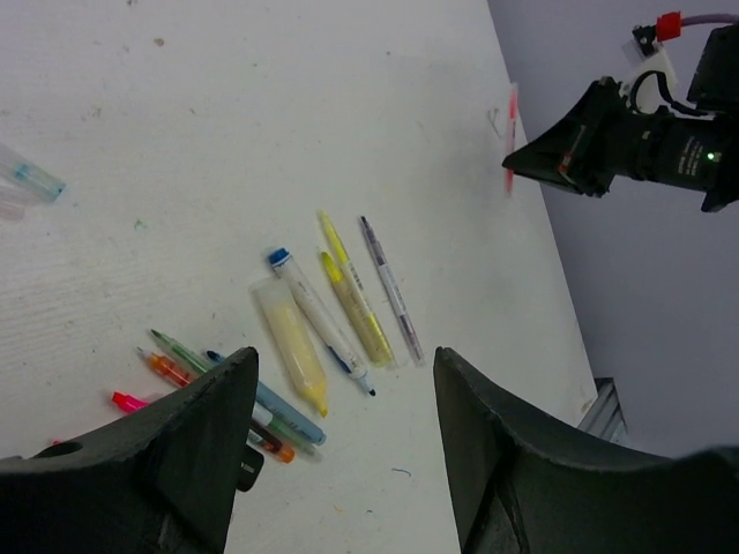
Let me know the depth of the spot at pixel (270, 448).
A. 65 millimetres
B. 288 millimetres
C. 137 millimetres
B. 288 millimetres
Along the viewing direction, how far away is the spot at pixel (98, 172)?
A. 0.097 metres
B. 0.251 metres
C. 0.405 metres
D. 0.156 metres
B. 0.251 metres
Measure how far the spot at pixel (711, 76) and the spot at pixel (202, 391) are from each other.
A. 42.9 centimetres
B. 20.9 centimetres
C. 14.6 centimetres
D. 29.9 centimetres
A. 42.9 centimetres
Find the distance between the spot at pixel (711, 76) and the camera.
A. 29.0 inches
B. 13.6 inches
B. 13.6 inches
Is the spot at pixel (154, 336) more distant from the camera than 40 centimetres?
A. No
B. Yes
A. No
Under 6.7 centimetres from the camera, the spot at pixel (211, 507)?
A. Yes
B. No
B. No
